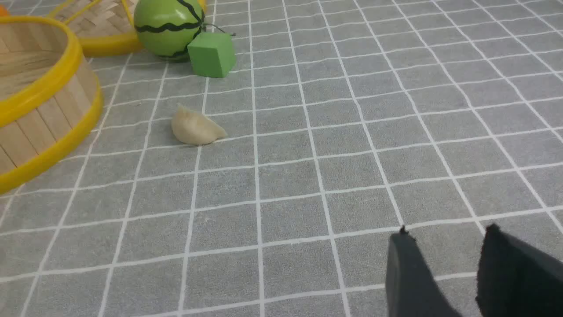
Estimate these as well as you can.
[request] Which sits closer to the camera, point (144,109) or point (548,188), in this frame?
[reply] point (548,188)
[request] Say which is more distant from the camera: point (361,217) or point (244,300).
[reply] point (361,217)
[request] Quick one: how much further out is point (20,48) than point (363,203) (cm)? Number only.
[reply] 16.5
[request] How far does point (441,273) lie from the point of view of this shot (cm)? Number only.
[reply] 23.8
